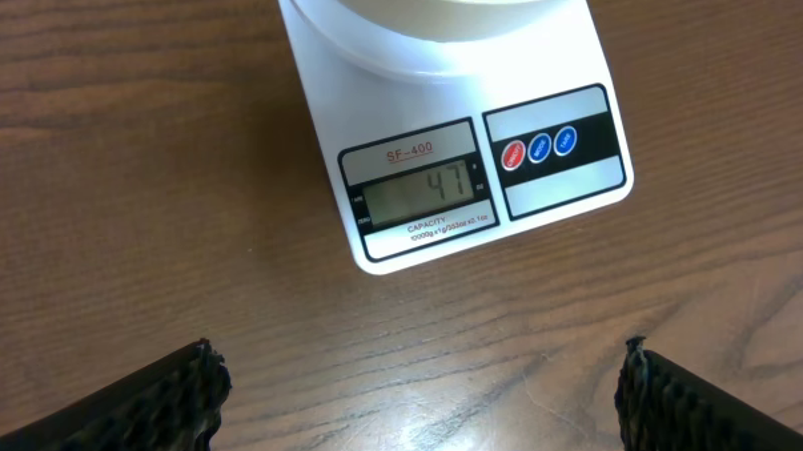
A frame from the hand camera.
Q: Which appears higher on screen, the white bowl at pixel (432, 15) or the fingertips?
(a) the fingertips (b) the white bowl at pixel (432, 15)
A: (b) the white bowl at pixel (432, 15)
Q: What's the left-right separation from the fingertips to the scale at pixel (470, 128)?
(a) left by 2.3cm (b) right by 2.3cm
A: (b) right by 2.3cm
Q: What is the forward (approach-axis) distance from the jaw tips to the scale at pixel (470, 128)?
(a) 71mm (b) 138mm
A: (b) 138mm
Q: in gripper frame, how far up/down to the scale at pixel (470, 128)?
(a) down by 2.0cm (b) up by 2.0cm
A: (b) up by 2.0cm
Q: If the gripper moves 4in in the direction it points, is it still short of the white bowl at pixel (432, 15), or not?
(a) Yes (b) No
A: (b) No
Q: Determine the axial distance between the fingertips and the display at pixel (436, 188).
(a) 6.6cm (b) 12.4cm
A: (b) 12.4cm
